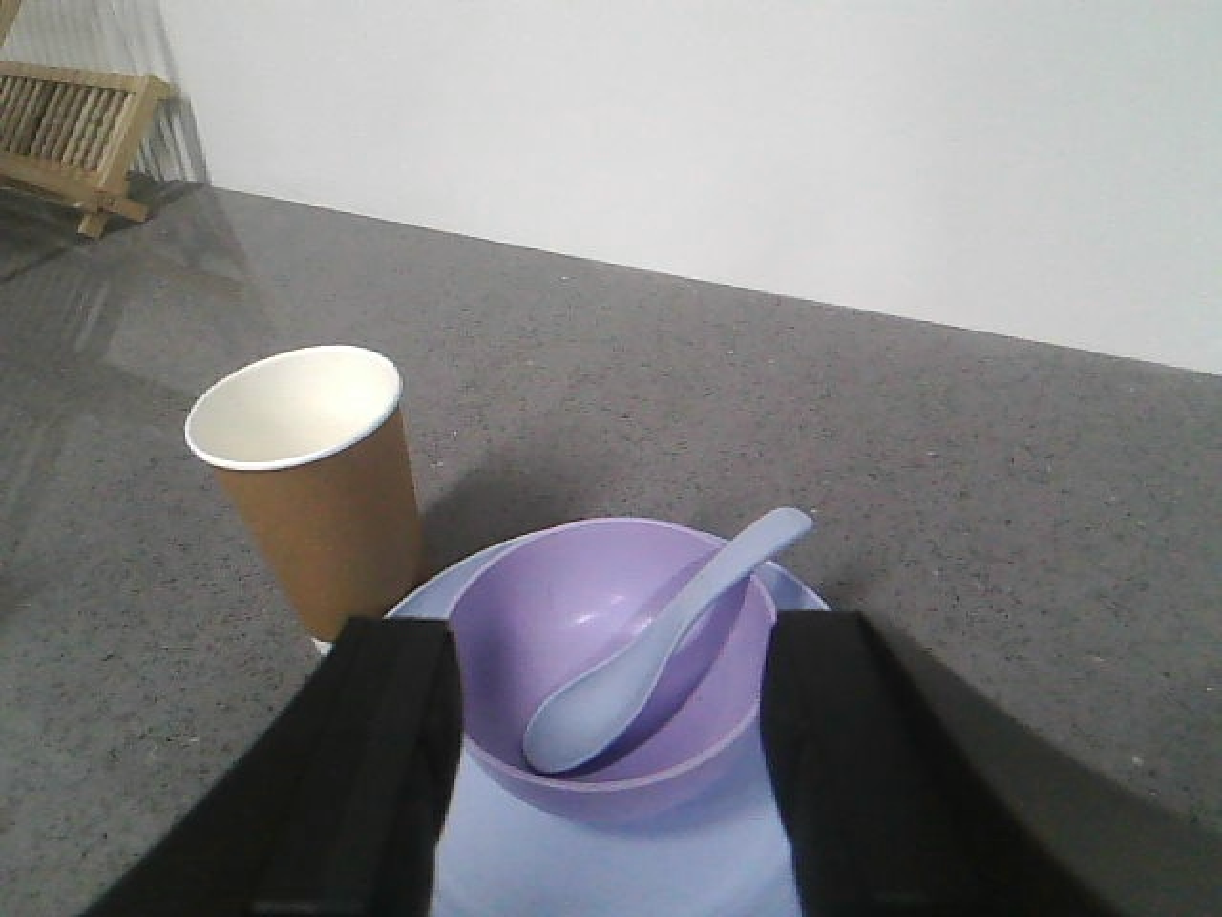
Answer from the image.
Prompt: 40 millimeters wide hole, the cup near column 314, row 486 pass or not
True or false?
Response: False

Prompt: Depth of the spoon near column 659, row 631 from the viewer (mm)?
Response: It's roughly 385 millimeters from the lens.

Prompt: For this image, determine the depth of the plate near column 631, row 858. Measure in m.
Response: Close to 0.351 meters.

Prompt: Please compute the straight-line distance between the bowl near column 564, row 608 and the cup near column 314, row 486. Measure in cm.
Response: It's about 12.3 centimeters.

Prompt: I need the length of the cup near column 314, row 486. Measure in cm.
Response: 12.7 centimeters, roughly.

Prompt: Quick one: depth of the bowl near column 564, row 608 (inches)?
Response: Around 16.7 inches.

